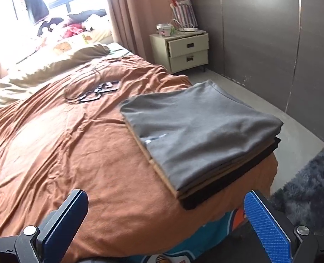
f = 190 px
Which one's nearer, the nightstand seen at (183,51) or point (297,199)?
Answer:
Point (297,199).
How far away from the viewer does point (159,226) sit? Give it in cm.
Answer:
33.4 cm.
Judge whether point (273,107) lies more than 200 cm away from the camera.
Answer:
No.
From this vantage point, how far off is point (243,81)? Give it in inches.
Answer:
58.8 in.
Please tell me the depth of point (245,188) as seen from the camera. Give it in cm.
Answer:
38.8 cm.
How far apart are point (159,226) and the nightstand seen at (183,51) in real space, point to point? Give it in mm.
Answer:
1502 mm.
